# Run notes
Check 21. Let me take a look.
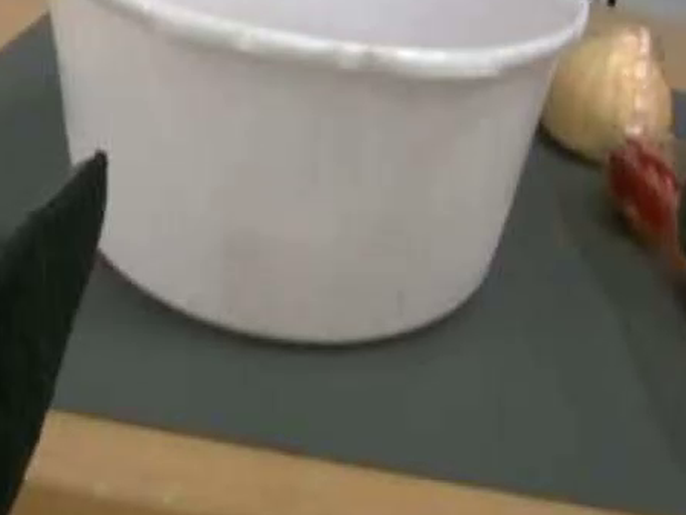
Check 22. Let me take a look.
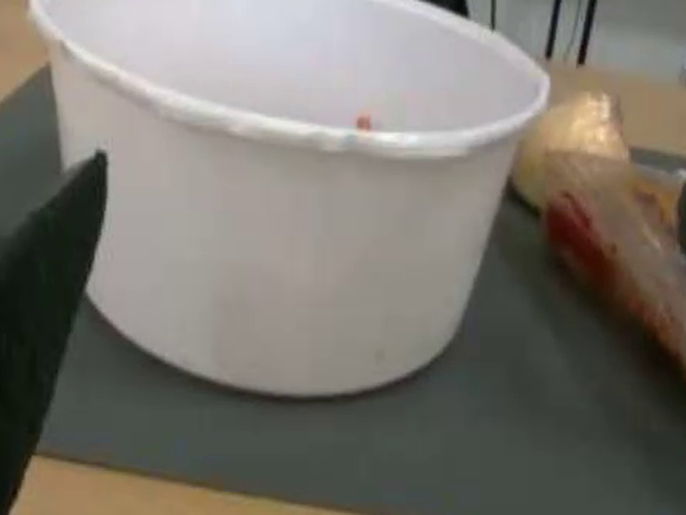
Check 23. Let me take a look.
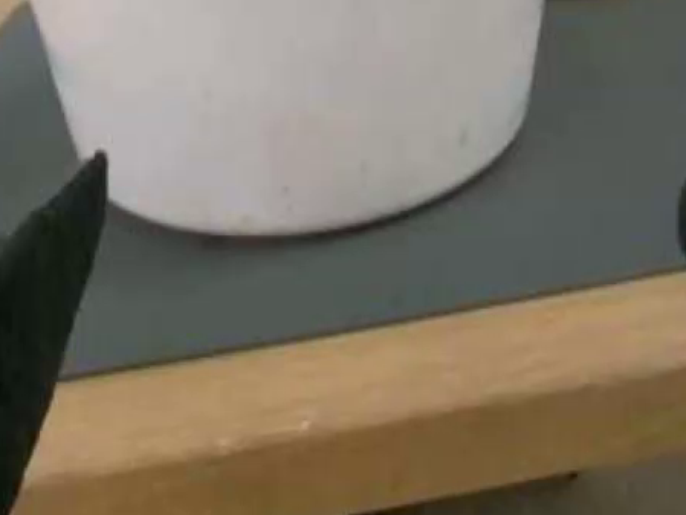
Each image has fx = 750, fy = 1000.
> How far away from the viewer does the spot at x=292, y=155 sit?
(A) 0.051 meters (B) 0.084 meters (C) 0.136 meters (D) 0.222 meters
D
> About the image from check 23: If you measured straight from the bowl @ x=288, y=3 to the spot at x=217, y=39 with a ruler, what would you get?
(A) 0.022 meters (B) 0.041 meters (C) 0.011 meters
A
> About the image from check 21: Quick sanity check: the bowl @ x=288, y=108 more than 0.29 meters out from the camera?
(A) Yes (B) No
B
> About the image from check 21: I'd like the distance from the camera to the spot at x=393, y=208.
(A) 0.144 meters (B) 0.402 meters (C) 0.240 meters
C
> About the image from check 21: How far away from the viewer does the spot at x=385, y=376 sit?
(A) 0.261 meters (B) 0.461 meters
A
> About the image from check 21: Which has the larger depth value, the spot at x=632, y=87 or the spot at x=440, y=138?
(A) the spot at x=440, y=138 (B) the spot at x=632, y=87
B
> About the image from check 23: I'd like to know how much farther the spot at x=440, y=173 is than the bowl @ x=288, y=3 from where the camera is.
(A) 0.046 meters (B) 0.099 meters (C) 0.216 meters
A
